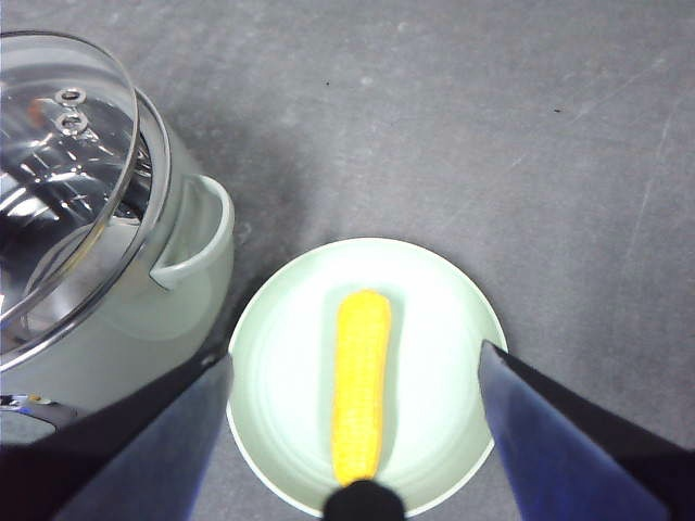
A cursor meant for the corn was placed on the lid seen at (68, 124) by mistake. Which direction, as seen in this photo, corrects it: right or left?
1: left 2: right
2
If the wrist turned the camera toward the lid, would it be turning left or right?
1: right 2: left
2
